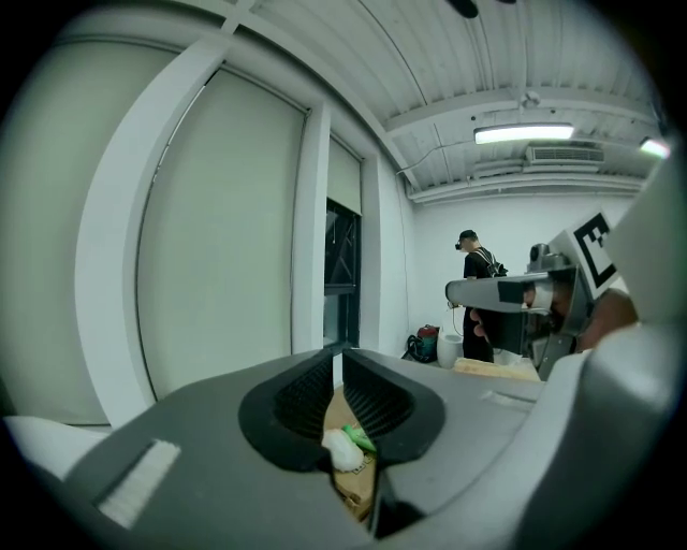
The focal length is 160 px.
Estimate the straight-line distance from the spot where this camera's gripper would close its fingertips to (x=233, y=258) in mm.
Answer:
811

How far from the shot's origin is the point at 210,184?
602 millimetres

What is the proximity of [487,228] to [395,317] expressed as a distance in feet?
6.73

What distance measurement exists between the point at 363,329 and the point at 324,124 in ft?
6.08

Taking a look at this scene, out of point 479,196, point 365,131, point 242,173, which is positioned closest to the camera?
point 242,173

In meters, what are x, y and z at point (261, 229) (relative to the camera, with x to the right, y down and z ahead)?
(-0.431, -0.241, 0.826)

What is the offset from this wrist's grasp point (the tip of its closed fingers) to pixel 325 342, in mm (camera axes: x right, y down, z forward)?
(-158, 688, 1547)

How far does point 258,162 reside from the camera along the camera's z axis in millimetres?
782

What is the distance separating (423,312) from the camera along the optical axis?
8.095ft

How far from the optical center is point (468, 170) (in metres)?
1.91

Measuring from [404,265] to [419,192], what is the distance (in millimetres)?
1259

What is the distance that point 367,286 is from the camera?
5.303 ft

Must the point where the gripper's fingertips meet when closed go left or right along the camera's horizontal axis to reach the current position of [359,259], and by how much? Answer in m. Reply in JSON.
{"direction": "right", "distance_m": 0.192}

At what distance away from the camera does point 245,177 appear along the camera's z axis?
736 millimetres

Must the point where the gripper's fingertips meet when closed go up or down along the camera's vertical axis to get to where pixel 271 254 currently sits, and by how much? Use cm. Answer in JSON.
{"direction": "up", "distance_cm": 16.1}

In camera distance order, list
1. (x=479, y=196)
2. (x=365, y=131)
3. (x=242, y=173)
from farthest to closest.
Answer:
1. (x=479, y=196)
2. (x=365, y=131)
3. (x=242, y=173)

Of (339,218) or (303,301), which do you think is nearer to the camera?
(303,301)

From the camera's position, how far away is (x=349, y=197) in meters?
1.50

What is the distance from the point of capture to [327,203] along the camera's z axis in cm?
136.2

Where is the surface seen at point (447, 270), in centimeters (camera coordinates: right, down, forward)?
(170.1, -4.6, 230.4)

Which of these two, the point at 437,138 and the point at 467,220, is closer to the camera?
the point at 437,138

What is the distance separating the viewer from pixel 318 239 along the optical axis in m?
0.91

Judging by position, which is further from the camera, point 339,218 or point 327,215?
point 339,218

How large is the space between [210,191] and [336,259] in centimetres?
127.1

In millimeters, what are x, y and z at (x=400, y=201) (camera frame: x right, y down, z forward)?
(867, -1019, 2116)

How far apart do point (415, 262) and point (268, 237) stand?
2.35 m

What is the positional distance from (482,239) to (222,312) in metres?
3.16
